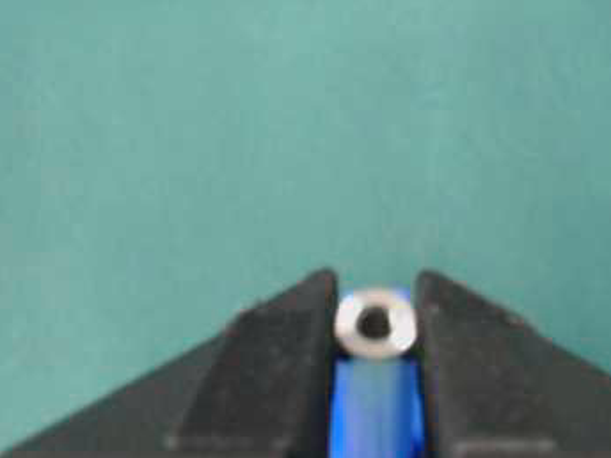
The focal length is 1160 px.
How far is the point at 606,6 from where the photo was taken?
0.968ft

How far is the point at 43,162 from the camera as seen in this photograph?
0.938 feet

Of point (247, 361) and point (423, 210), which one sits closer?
point (247, 361)

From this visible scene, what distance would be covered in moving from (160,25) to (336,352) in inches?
6.88

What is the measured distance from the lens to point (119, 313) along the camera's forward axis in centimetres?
26.5

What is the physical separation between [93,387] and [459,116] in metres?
0.108

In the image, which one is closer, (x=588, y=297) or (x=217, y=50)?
(x=588, y=297)

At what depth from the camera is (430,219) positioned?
27.0 cm

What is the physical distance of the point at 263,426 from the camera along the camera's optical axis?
101 millimetres

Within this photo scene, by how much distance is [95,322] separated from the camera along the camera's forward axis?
0.869 ft

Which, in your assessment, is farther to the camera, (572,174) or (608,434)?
(572,174)

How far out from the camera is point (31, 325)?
266 mm

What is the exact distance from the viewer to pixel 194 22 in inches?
11.92

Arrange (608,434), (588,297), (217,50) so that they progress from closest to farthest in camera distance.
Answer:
1. (608,434)
2. (588,297)
3. (217,50)

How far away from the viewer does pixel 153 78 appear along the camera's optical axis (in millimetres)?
295

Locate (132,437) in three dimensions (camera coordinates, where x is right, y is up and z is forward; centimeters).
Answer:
(-1.5, -1.8, 9.8)

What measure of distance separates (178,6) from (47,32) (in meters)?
0.034

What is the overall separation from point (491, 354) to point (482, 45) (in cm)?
18.6

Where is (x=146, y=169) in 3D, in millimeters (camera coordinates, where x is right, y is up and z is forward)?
(-38, 14, 283)

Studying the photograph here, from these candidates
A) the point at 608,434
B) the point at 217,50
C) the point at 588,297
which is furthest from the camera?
the point at 217,50

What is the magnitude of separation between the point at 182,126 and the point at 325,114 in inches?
1.40

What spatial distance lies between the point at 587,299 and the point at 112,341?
0.352ft

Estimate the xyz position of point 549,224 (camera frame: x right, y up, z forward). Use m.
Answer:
(0.057, 0.001, 0.267)
